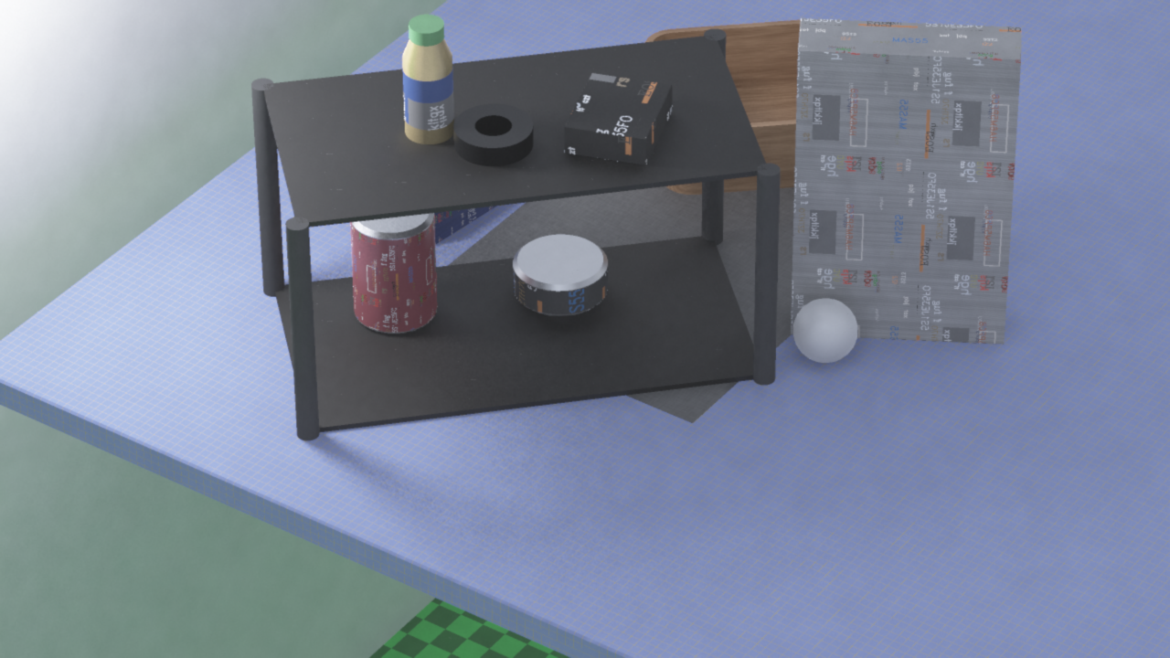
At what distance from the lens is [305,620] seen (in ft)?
16.11

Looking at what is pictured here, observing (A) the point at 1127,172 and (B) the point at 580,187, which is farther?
(A) the point at 1127,172

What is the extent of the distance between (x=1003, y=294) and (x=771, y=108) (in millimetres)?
422

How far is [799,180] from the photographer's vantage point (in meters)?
4.00

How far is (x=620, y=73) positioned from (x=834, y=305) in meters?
0.28

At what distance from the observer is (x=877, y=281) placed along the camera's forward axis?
405.7 centimetres

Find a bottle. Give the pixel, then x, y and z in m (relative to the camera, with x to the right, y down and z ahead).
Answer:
(428,82), at (-0.133, -0.209, 3.912)

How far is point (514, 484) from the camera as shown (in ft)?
12.89

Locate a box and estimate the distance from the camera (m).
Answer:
[906,175], 3.988 m

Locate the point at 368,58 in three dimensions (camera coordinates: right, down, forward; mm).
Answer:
(-217, -272, 4632)

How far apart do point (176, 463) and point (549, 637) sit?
390 mm

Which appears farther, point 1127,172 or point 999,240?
point 1127,172

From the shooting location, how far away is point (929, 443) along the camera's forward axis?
13.035 ft

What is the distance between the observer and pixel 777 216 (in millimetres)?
3938

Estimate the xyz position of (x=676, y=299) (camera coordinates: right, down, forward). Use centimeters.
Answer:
(8.2, -2.7, 413.5)

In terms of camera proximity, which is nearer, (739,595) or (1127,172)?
(739,595)

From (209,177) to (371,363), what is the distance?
0.47 m

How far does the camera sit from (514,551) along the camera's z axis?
3858mm

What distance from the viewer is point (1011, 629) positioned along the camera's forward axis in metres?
3.77
